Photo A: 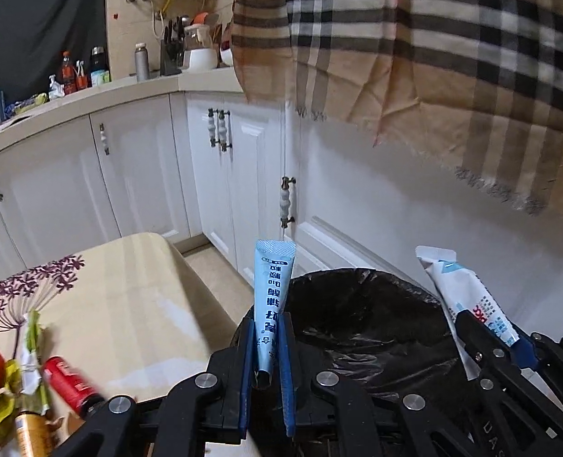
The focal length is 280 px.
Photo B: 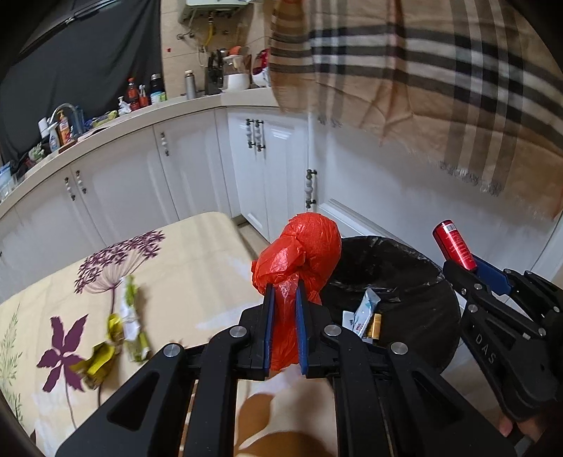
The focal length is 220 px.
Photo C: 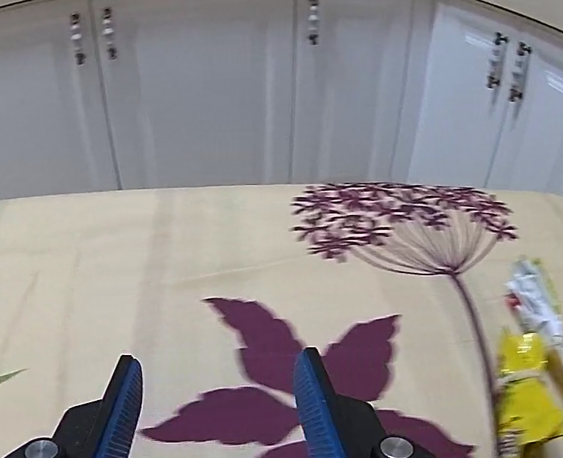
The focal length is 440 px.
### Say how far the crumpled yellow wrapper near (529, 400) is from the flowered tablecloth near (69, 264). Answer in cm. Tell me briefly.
I get 24.9 cm.

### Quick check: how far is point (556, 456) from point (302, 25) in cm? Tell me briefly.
Just about 93.5 cm.

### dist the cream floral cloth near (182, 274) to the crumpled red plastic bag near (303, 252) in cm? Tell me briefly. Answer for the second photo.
I'd say 15.8 cm.

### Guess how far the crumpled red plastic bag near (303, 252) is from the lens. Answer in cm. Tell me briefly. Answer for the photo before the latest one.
About 12.0 cm.

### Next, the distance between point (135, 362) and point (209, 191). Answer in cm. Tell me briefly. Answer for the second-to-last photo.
Estimated: 101.3 cm.

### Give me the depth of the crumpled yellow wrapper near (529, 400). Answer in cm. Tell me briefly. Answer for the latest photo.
Looks like 15.2 cm.

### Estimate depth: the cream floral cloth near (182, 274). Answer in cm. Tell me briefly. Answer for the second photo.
Roughly 21.6 cm.

